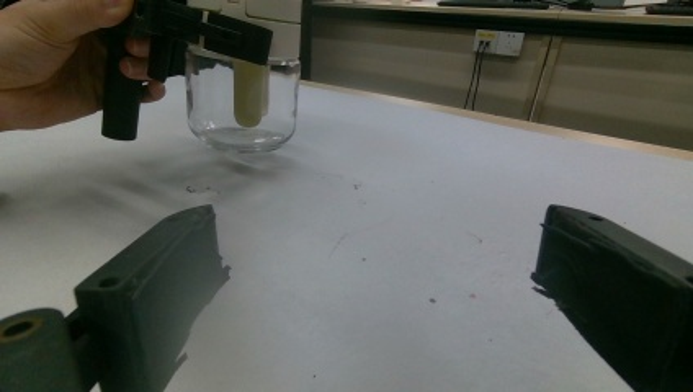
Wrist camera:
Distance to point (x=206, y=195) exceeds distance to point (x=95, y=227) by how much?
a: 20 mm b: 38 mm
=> b
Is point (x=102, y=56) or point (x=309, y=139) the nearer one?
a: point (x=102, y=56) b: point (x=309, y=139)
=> a
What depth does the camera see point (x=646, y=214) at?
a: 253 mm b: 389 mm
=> a
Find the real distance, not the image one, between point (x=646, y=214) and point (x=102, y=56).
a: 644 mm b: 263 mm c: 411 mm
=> c
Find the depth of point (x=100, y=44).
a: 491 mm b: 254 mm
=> b
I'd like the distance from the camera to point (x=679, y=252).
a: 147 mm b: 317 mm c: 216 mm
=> c
